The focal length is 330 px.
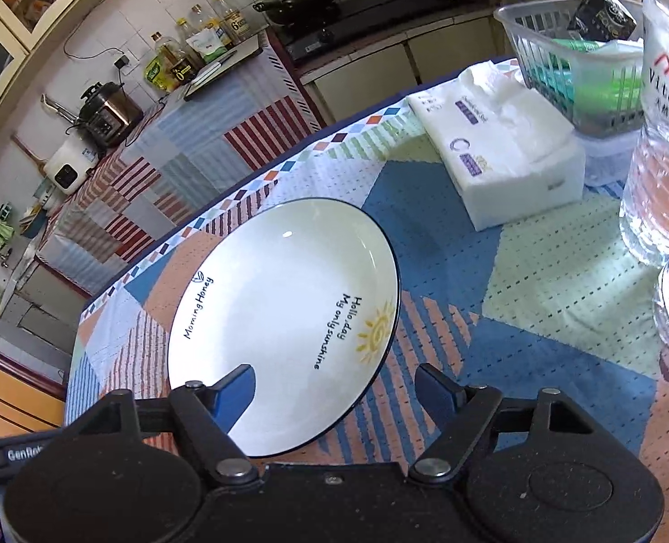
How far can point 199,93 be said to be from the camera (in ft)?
2.897

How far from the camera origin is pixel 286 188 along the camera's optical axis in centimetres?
35.6

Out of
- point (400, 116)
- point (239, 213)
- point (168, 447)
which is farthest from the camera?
point (239, 213)

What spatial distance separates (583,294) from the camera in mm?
167

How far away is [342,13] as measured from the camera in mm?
929

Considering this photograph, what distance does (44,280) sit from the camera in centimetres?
120.6

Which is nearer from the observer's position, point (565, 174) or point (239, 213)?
point (565, 174)

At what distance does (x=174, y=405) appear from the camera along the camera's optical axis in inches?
3.06

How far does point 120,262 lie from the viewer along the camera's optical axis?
50.46 inches

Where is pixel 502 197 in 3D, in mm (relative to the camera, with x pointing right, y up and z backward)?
(109, 50, -197)

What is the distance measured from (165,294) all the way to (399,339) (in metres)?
0.288

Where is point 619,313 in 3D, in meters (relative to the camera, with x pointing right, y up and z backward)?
(0.174, -0.021, -0.149)

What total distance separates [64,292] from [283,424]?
67.78 inches

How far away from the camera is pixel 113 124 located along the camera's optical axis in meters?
1.032

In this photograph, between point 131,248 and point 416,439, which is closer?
point 416,439

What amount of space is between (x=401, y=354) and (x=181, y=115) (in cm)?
105.1

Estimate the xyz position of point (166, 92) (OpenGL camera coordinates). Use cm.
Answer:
(-70.1, 77.0, -115.2)

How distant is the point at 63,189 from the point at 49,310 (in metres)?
0.720

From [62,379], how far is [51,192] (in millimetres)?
1124

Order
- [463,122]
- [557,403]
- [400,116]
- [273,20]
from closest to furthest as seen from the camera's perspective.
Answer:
[557,403]
[463,122]
[400,116]
[273,20]

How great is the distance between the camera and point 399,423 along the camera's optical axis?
0.598ft

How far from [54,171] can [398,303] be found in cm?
156.2

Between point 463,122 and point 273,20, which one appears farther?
point 273,20
